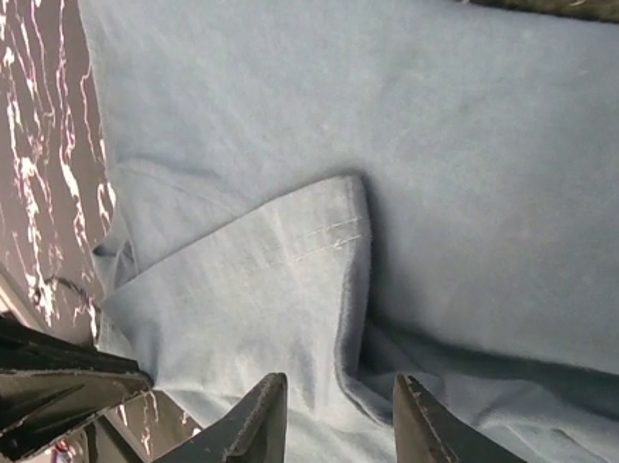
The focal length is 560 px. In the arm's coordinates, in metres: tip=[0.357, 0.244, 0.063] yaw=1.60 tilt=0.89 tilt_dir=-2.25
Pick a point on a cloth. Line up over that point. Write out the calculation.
Cloth: pixel (375, 181)
Spot straight below the gripper: (435, 338)
Error right in the image ≈ -0.024 m
Error up in the image ≈ 0.049 m
Image right, in the arm's axes = (cos(yaw), sin(yaw)) = (cos(1.60), sin(1.60)) = (-0.029, 1.000)
Image up, in the arm's axes = (-sin(yaw), cos(yaw)) = (-1.000, -0.029)
Move = error right · image right + error up · image up = -0.024 · (-0.029, 1.000) + 0.049 · (-1.000, -0.029) = (-0.048, -0.025) m
Goal = tip + move = (0.357, 0.244) + (-0.048, -0.025) = (0.309, 0.219) m
Distance to move = √((-0.048)² + (-0.025)²) = 0.054 m
Lined up before the move (within 0.02 m)? 0.054 ≥ 0.02, so no
